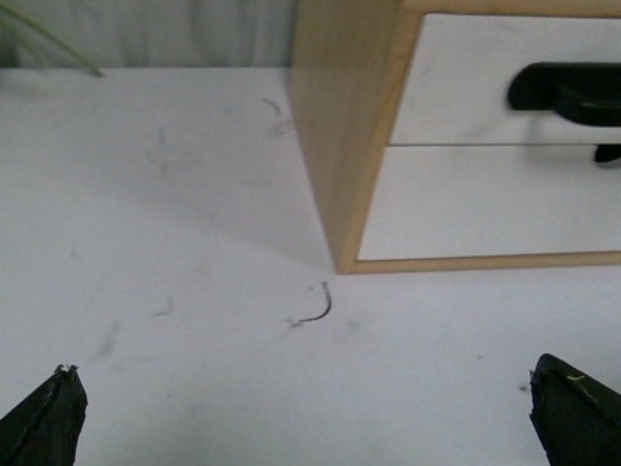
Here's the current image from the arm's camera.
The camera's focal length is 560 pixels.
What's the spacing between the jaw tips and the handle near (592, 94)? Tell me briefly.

The distance separating the handle near (592, 94) from the fingertips is 0.281 m.

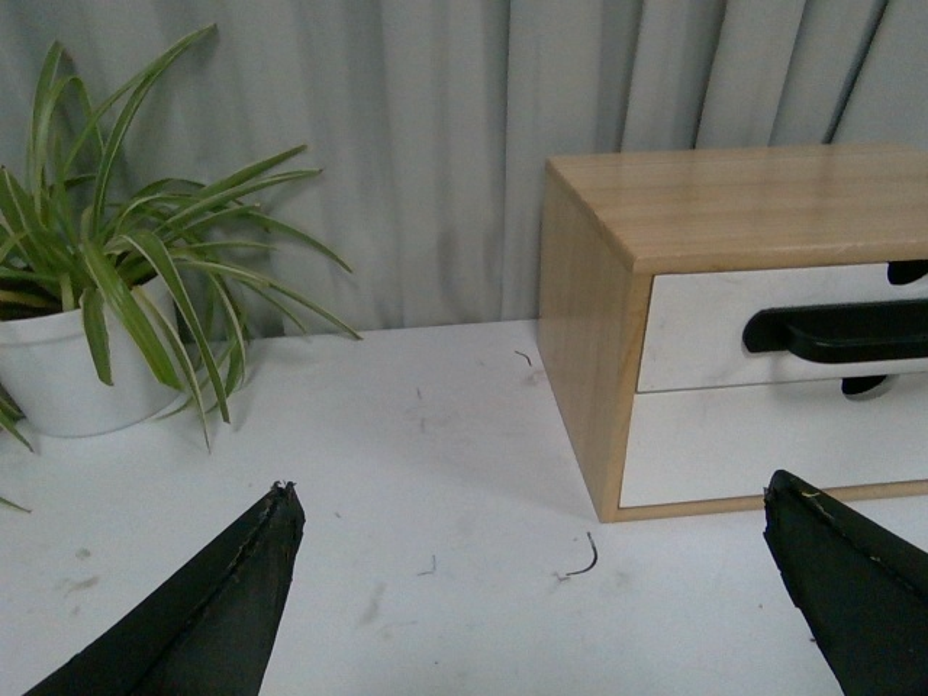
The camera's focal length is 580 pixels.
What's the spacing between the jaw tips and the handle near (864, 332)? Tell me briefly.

The distance separating the handle near (864, 332) from the fingertips is 0.314 m.

